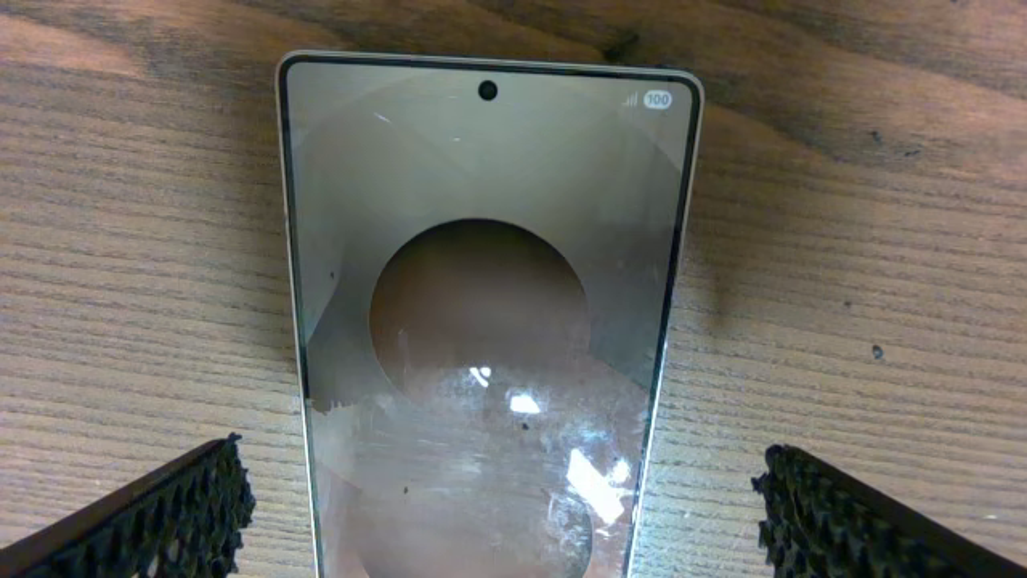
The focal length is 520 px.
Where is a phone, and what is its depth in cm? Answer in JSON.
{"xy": [487, 175], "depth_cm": 9.8}
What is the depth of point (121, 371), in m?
0.12
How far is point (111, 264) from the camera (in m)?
0.11
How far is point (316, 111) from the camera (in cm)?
9.5
